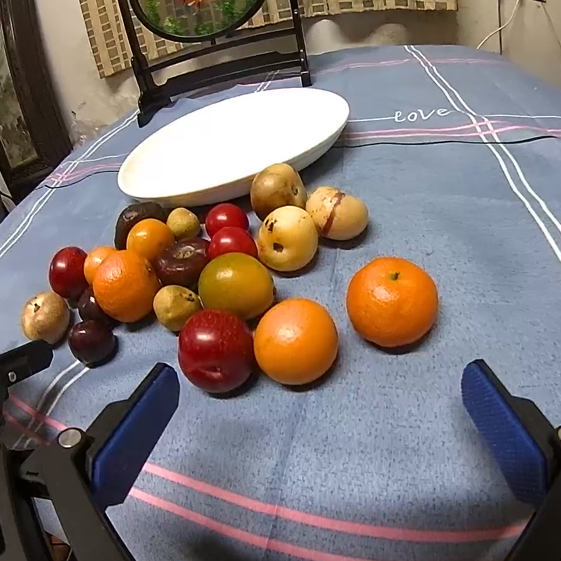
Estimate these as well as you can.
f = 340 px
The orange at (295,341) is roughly thirty-six millimetres across.
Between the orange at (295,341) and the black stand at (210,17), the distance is six hundred sixty-five millimetres.
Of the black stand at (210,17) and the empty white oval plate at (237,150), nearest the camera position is the empty white oval plate.
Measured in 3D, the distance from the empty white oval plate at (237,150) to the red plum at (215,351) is two hundred seventy-four millimetres.
